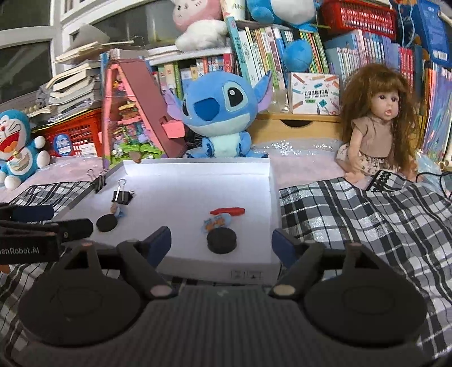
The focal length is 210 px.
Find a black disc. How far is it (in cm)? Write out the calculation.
Pixel: (222, 240)
Edges: (207, 242), (236, 239)
Size in the image = sqrt((236 - 207)^2 + (242 - 239)^2) = 29 px
Physical size: about 3.2 cm
Depth = focal length * physical size / size in the image = 210 * 3.2 / 29 = 23.2 cm
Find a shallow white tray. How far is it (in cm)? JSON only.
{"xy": [176, 192], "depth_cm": 32.9}
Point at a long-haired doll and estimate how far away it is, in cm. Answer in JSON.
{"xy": [378, 117], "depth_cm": 31.5}
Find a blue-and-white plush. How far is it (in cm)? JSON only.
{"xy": [220, 105], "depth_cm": 33.4}
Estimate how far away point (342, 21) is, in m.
0.344
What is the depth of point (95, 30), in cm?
45.0
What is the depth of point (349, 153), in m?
0.349
